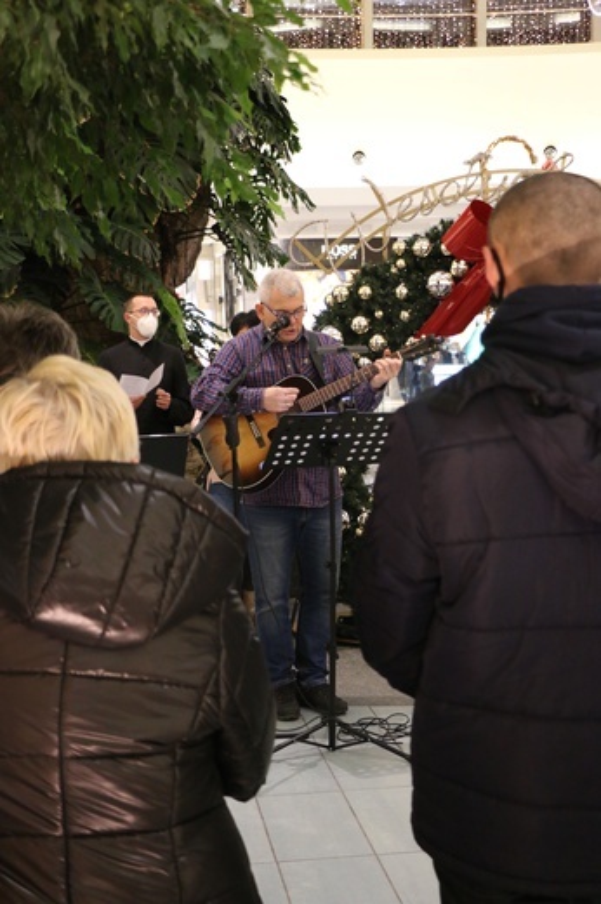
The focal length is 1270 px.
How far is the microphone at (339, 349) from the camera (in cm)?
562.9
